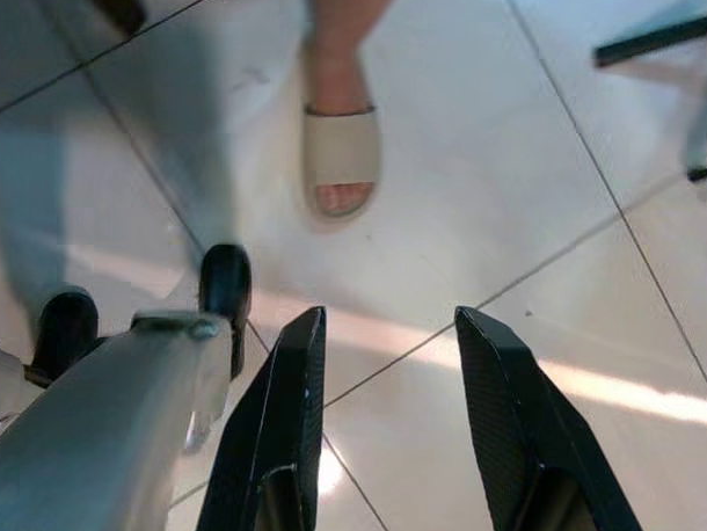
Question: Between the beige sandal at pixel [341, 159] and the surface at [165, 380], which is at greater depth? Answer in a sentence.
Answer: Checking the beige sandal at pixel [341, 159] against the surface at [165, 380], the farther from the camera turns out to be the beige sandal at pixel [341, 159].

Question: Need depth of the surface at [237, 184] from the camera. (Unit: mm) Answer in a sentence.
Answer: The range from the camera to the surface at [237, 184] is 625mm.

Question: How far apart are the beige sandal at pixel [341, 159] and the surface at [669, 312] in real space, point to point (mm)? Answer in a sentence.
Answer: The beige sandal at pixel [341, 159] and the surface at [669, 312] are 613mm apart.

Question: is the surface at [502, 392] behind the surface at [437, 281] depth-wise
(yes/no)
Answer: No.

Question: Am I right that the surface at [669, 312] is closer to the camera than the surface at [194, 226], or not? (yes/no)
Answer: No.

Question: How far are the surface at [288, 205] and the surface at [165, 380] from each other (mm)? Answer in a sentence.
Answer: Between the surface at [288, 205] and the surface at [165, 380], the distance is 419mm.

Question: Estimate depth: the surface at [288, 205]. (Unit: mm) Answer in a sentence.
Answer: In this image, the depth of the surface at [288, 205] is roughly 637mm.

